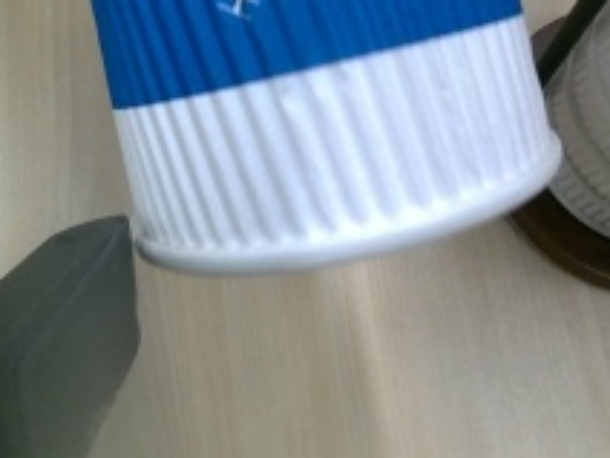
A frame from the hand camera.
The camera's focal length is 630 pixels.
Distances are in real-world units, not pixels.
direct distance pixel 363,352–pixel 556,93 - 0.101 m
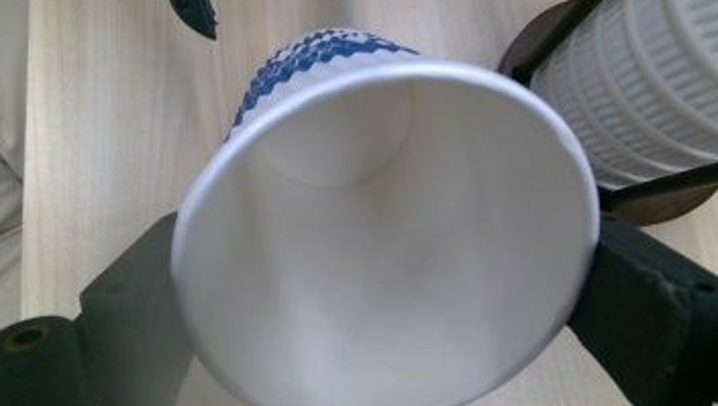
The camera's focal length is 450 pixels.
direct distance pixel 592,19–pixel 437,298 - 0.112 m
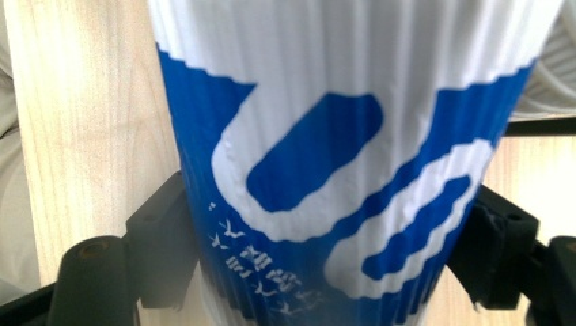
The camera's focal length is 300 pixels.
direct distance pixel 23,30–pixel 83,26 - 0.033 m
